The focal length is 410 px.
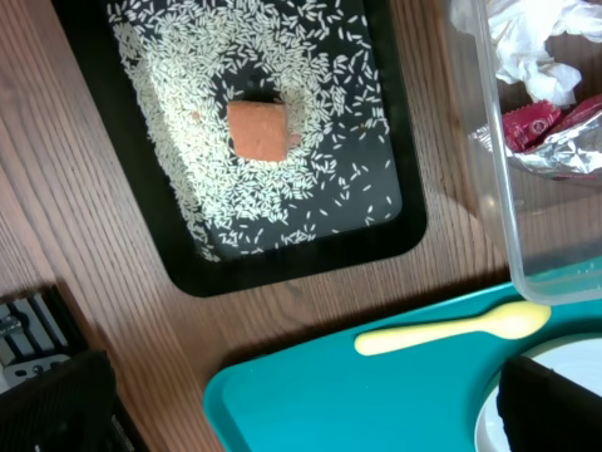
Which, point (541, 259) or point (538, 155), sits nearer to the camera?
point (538, 155)

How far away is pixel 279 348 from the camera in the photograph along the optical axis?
0.36m

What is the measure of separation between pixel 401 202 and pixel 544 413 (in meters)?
0.23

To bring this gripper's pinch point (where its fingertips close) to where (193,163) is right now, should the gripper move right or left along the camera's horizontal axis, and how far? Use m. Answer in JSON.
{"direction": "left", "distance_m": 0.079}

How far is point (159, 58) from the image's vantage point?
27.8 centimetres

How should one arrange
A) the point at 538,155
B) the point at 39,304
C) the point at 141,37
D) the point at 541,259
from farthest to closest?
the point at 39,304 → the point at 541,259 → the point at 141,37 → the point at 538,155

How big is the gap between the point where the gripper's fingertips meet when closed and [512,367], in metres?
0.05

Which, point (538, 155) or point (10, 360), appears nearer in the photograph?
point (538, 155)

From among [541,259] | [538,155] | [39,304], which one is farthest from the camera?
[39,304]

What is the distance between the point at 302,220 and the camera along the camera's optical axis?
313 millimetres

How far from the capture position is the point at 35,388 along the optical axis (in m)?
0.07

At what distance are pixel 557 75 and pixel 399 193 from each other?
121 mm

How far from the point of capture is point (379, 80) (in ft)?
0.90

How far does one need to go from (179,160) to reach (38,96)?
11.1cm

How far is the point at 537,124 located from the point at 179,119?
234 millimetres

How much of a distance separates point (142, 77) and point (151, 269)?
151 millimetres

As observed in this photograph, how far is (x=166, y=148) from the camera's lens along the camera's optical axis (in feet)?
0.98

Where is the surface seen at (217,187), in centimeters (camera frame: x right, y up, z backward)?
(-6.2, 2.9, -30.7)

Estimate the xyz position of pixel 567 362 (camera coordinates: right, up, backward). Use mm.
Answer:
(227, -116, -339)

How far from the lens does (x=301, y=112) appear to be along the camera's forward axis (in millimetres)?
284

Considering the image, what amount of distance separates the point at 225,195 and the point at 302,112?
85 mm

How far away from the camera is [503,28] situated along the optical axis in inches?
8.75

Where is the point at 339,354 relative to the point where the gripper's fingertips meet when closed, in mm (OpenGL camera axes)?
(33, -78, -260)

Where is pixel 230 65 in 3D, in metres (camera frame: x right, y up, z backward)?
(-0.048, 0.108, -0.276)

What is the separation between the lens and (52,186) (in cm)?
32.0

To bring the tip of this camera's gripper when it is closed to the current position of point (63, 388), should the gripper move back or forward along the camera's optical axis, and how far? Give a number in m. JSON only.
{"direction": "back", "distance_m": 0.018}

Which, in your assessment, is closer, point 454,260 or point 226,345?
point 454,260
